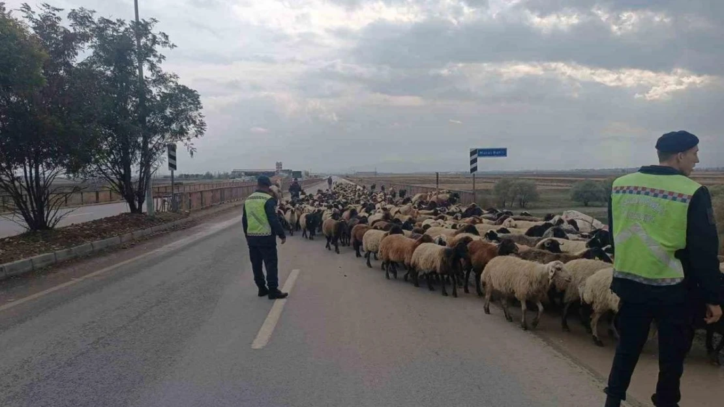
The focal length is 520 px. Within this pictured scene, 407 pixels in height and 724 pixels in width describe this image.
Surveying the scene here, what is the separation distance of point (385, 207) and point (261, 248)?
10.7 m

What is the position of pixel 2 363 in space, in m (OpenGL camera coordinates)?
(-3.68, -1.65, -5.29)

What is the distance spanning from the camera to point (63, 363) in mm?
5250

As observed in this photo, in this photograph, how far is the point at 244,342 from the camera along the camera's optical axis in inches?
231

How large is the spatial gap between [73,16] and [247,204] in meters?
12.3

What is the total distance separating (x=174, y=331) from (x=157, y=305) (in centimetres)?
155

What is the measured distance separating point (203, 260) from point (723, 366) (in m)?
9.91

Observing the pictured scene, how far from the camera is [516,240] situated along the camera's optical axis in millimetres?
10375

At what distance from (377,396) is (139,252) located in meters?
10.8

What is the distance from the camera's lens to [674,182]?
3.34m

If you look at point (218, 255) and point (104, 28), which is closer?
point (218, 255)

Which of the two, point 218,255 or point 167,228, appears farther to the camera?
point 167,228

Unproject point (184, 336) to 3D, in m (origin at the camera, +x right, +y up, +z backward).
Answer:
(-2.09, -1.58, -6.09)

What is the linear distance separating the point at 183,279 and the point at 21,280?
10.7 ft

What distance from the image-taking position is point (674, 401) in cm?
348

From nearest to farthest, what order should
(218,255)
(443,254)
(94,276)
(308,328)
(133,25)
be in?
(308,328), (443,254), (94,276), (218,255), (133,25)

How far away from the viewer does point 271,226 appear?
8.30 meters

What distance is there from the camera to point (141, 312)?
23.7 feet

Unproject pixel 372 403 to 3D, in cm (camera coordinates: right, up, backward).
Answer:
(9, -165, -425)

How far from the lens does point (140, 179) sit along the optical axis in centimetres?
2091

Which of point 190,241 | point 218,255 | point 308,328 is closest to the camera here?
point 308,328

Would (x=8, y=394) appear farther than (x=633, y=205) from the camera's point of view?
Yes

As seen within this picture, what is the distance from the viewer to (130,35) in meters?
19.2
